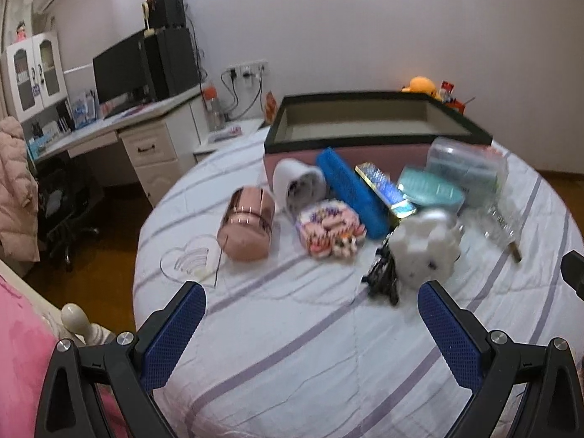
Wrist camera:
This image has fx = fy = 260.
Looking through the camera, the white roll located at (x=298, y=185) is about 24 centimetres away.
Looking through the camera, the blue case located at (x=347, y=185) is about 24 centimetres away.
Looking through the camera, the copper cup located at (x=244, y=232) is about 20 centimetres away.
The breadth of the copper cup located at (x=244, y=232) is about 4 centimetres.
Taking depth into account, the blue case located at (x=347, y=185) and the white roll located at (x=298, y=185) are 5 centimetres apart.
